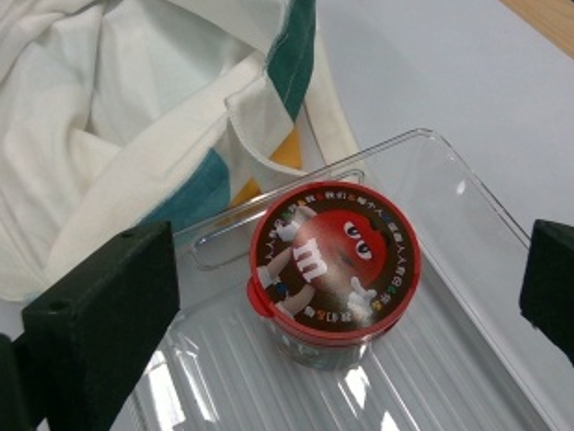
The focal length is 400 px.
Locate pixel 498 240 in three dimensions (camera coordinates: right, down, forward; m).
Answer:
(0.129, 0.015, 0.236)

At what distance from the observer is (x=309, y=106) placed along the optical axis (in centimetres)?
28.7

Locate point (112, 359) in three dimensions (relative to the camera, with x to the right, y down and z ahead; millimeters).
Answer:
(-30, 25, 71)

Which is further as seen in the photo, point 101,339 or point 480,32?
point 480,32

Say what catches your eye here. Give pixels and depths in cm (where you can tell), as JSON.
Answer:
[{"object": "clear tray", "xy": [443, 379]}, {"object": "tub", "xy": [331, 266], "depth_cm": 14.6}]

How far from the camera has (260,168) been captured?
0.178 metres

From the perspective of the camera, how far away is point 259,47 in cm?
26.2

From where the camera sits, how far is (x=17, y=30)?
0.285m

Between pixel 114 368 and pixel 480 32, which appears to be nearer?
pixel 114 368

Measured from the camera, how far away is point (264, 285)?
0.480 feet

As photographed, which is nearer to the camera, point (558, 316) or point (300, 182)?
point (558, 316)

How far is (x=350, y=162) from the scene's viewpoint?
175 millimetres

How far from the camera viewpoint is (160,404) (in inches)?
7.85

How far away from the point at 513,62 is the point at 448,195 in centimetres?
14.7

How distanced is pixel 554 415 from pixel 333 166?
0.541ft

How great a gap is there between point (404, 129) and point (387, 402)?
17.8 centimetres

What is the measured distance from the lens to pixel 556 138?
27.1 centimetres

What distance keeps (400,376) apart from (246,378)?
7.8 centimetres
